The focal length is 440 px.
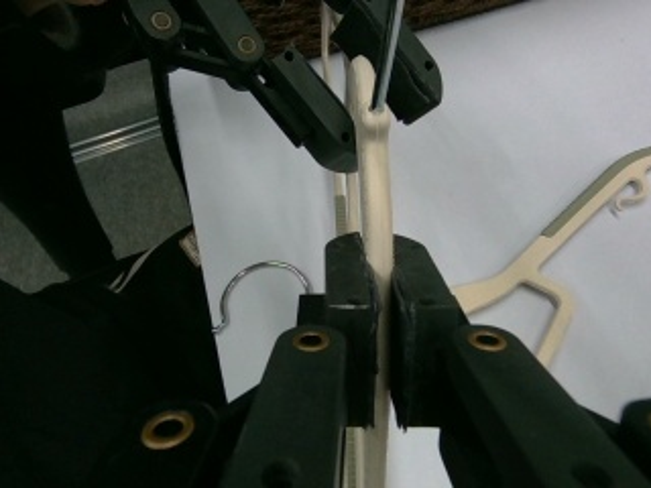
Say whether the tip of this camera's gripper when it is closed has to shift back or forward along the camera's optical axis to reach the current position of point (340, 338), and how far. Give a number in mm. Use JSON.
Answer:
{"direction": "back", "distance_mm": 40}

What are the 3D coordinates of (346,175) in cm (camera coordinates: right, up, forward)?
(1.3, 4.0, 26.3)

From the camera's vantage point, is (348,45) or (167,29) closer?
(167,29)

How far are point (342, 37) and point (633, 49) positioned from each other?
10.80 inches

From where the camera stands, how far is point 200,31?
119mm

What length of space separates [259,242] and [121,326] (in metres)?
0.135

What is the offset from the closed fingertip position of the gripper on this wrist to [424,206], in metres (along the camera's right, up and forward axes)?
(0.045, 0.028, 0.136)

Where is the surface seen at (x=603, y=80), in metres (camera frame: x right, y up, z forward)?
(0.184, 0.109, 0.287)

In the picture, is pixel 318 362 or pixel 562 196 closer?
pixel 318 362

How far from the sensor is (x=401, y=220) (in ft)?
0.805

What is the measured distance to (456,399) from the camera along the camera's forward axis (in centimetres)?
6.7

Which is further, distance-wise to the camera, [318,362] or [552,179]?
[552,179]

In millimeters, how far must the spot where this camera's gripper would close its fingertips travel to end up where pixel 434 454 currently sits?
109

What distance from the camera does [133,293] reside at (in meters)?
0.352

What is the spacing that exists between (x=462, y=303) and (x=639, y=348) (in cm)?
7.7

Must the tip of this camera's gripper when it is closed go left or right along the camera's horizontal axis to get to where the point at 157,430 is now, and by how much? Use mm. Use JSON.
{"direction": "left", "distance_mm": 32}

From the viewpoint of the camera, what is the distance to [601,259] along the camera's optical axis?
217mm

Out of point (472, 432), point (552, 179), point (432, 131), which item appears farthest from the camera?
point (432, 131)

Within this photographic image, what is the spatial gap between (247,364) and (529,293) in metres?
0.140

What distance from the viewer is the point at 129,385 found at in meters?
0.275

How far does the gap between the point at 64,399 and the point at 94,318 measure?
2.60 inches

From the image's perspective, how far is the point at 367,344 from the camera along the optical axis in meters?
0.078

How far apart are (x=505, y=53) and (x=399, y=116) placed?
22.0 cm

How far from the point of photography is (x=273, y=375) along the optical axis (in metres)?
0.063

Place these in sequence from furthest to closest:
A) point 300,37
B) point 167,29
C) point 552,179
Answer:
point 300,37 → point 552,179 → point 167,29

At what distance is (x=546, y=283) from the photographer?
0.209 meters

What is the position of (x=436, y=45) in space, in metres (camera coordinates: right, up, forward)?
(0.083, 0.149, 0.329)
